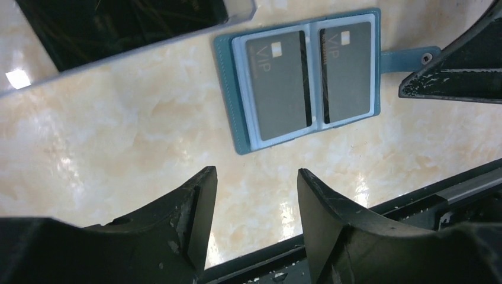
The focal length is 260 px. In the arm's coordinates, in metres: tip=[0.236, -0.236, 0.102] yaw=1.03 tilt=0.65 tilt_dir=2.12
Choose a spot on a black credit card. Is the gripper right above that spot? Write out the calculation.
Black credit card: pixel (276, 51)
Where the gripper would land: (222, 135)
Offset right in the image ≈ 0.043 m
Offset up in the image ≈ 0.072 m
Image right, in the arm's axes = (cos(yaw), sin(yaw)) = (cos(1.03), sin(1.03)) = (0.515, 0.857)
Image up, in the arm's axes = (-sin(yaw), cos(yaw)) = (-0.857, 0.515)
Move = offset right * image right + offset up * image up = 0.043 * (0.515, 0.857) + 0.072 * (-0.857, 0.515) = (-0.040, 0.074) m
Goal = tip + move = (0.236, -0.236) + (-0.040, 0.074) = (0.196, -0.162) m
Distance to move = sqrt((-0.040)^2 + 0.074^2) = 0.084 m
Lined up (within 0.02 m)? 0.084 >= 0.02, so no
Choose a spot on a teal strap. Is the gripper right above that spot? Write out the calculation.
Teal strap: pixel (403, 60)
Where the gripper would land: (222, 135)
Offset right in the image ≈ 0.169 m
Offset up in the image ≈ 0.066 m
Image right, in the arm's axes = (cos(yaw), sin(yaw)) = (cos(1.03), sin(1.03)) = (0.515, 0.857)
Image up, in the arm's axes = (-sin(yaw), cos(yaw)) = (-0.857, 0.515)
Move = offset right * image right + offset up * image up = 0.169 * (0.515, 0.857) + 0.066 * (-0.857, 0.515) = (0.030, 0.179) m
Goal = tip + move = (0.236, -0.236) + (0.030, 0.179) = (0.266, -0.057) m
Distance to move = sqrt(0.030^2 + 0.179^2) = 0.181 m
Lined up (within 0.02 m)? 0.181 >= 0.02, so no
